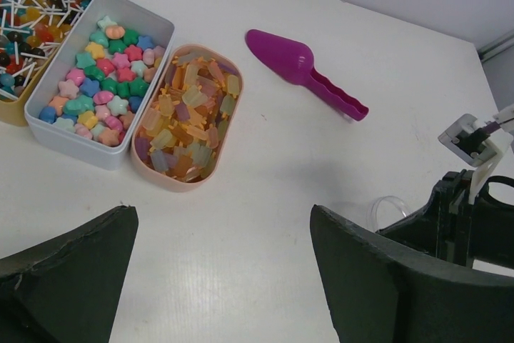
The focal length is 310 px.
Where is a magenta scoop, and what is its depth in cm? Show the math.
Pixel: (282, 53)
Opposite edges: (252, 29), (365, 115)
Size in the image = √((365 - 252)² + (115 - 29)²) = 142 px
True size ≈ 22.9 cm
Distance from the camera = focal length · true size / size in the image = 310 · 22.9 / 142 = 50.0 cm
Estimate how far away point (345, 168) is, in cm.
48.8
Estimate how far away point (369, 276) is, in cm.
8.7
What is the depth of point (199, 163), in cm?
37.2
